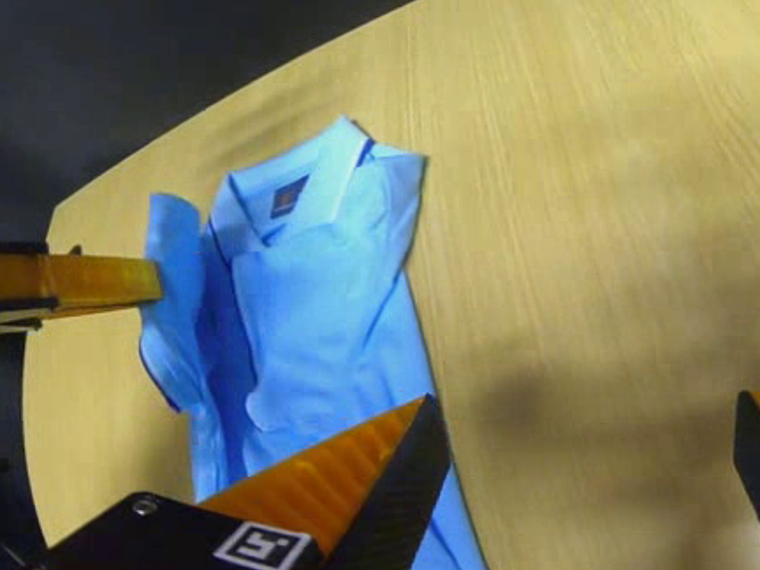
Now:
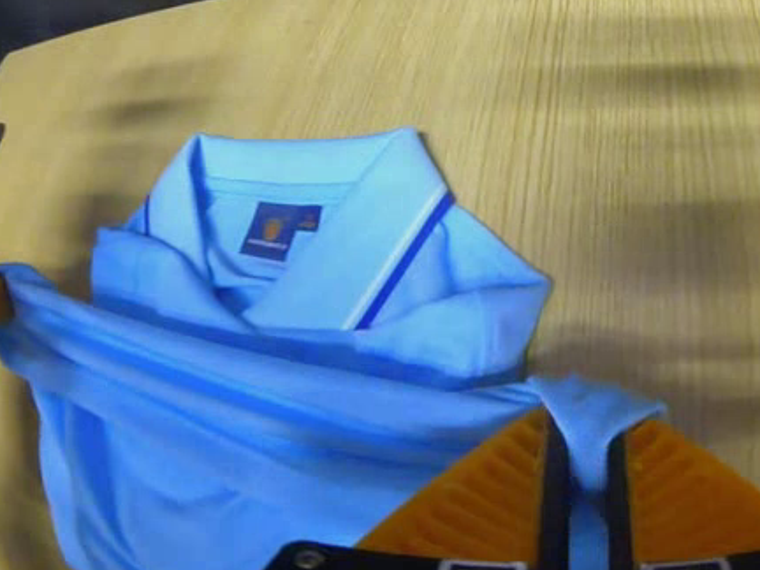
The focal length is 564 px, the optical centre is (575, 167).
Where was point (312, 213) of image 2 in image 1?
[303, 181]
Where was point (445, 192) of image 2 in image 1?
[368, 139]
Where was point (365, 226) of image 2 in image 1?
[332, 167]
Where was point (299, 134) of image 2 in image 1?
[288, 147]
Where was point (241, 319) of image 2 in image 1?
[280, 238]
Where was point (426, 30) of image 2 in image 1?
[340, 71]
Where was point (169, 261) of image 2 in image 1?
[232, 232]
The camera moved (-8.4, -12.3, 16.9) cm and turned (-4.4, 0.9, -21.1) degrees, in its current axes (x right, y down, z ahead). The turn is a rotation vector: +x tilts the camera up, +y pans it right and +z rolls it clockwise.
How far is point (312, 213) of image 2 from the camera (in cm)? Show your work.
Match in image 1: (303, 181)
Lens distortion: too large to triangulate
Depth by eye ≈ 23.3 cm
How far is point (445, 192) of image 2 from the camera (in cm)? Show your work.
Match in image 1: (368, 139)
Lens distortion: too large to triangulate
Depth by eye ≈ 23.0 cm
